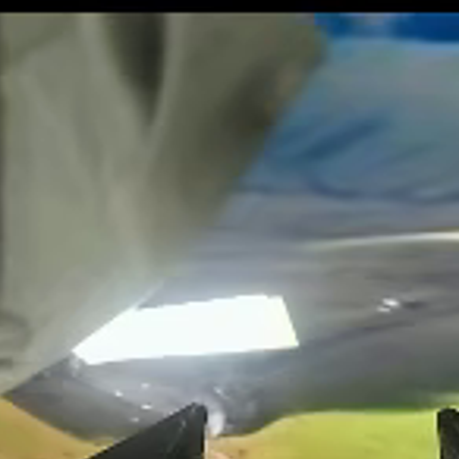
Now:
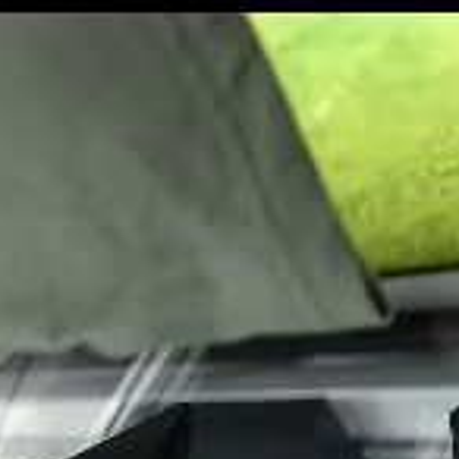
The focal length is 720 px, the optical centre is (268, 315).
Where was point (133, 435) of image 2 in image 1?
on the gripper
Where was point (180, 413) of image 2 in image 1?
on the gripper
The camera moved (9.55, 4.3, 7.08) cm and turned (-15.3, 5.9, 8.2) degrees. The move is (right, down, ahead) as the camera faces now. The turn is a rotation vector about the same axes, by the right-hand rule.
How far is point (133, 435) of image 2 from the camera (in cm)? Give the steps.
Match in image 1: it moves with the camera, so can't triangulate
Estimated depth ≈ 14.2 cm
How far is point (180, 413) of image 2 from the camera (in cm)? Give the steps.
Match in image 1: it moves with the camera, so can't triangulate
Estimated depth ≈ 15.6 cm
